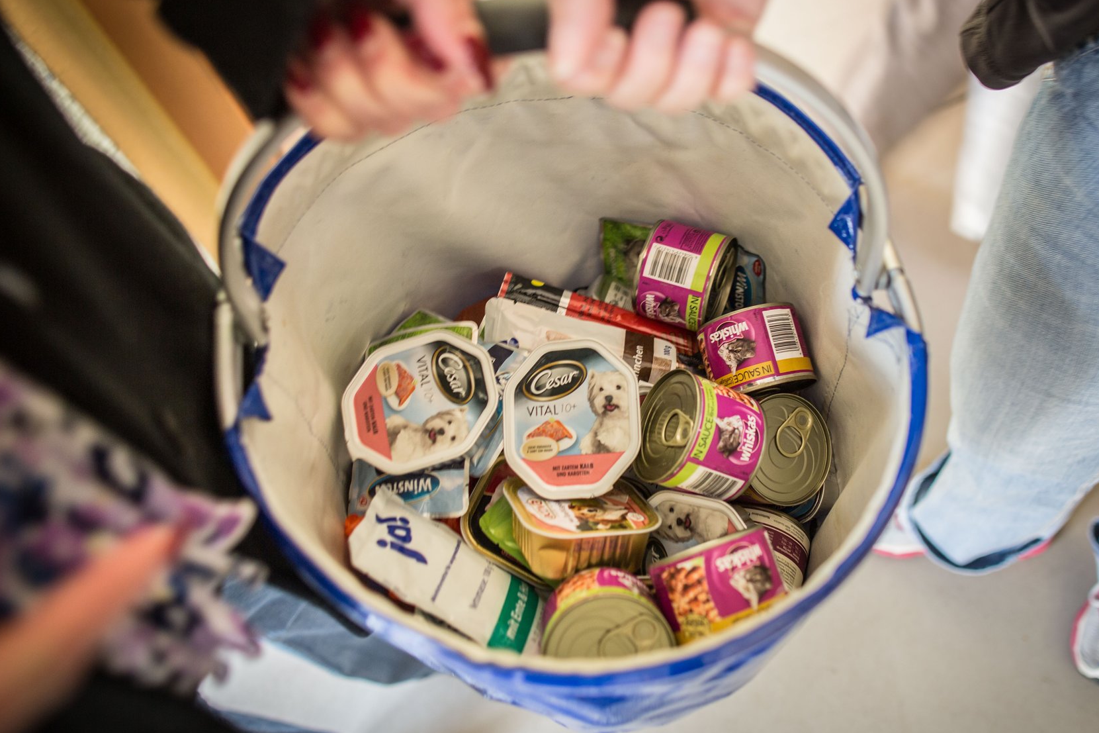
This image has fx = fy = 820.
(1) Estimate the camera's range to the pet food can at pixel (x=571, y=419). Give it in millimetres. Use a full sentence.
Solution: The camera sees the pet food can at pixel (x=571, y=419) at a depth of 573 millimetres.
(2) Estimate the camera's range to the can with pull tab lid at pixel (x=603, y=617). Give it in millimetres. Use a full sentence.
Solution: The camera sees the can with pull tab lid at pixel (x=603, y=617) at a depth of 495 millimetres.
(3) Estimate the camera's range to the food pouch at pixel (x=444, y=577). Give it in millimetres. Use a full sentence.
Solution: The camera sees the food pouch at pixel (x=444, y=577) at a depth of 503 millimetres.
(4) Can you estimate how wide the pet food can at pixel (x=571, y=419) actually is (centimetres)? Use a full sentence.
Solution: In reality, the pet food can at pixel (x=571, y=419) is 9.6 centimetres wide.
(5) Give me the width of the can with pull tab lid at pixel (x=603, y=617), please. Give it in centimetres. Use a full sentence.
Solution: To grasp the can with pull tab lid at pixel (x=603, y=617), the gripper must open about 7.3 centimetres.
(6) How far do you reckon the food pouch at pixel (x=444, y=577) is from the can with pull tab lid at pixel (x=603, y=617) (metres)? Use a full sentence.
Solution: A string stretched from the food pouch at pixel (x=444, y=577) to the can with pull tab lid at pixel (x=603, y=617) would measure 0.100 metres.
